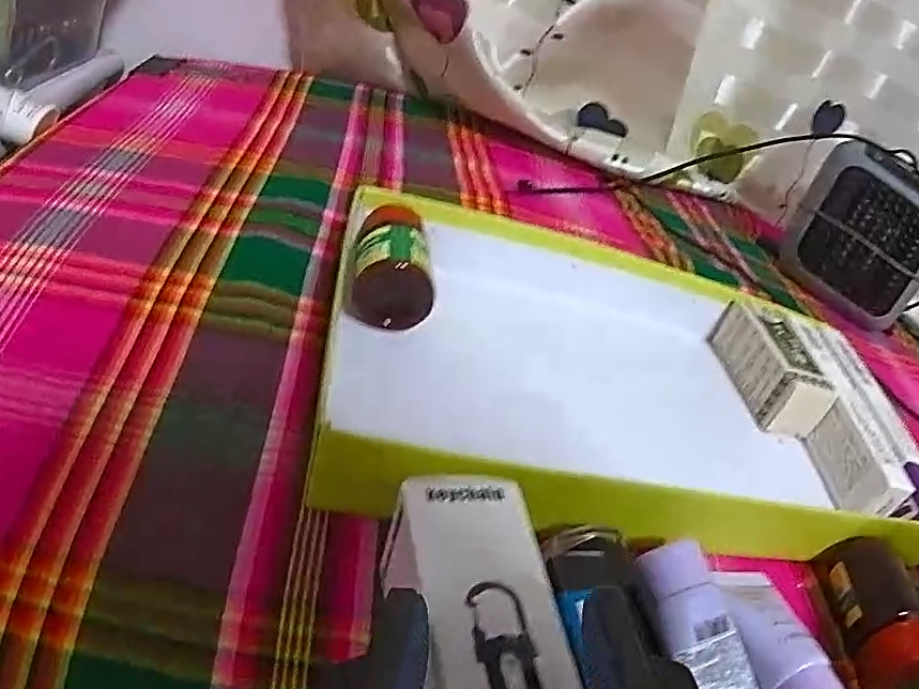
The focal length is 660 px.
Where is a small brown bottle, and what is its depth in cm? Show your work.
Pixel: (393, 294)
Opposite edges: (351, 262), (431, 271)
Size in pixels = √((431 - 351)² + (271 - 262)²) = 81 px
True size ≈ 3.1 cm
Depth = focal length × true size / size in pixels = 660 × 3.1 / 81 = 25.3 cm
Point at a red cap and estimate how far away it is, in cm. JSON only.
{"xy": [903, 652], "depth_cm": 19.2}
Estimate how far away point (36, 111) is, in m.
0.277
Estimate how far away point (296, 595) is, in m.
0.166
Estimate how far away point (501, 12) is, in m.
0.382
